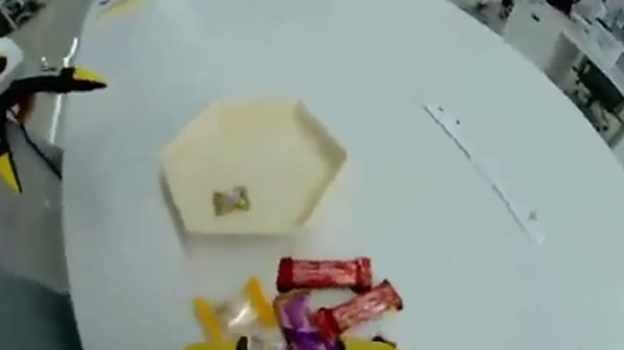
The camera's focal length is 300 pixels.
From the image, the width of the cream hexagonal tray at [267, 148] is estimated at 21.4 cm.
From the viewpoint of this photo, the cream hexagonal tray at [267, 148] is 38.4 cm away.
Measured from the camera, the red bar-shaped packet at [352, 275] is 29.8 cm away.
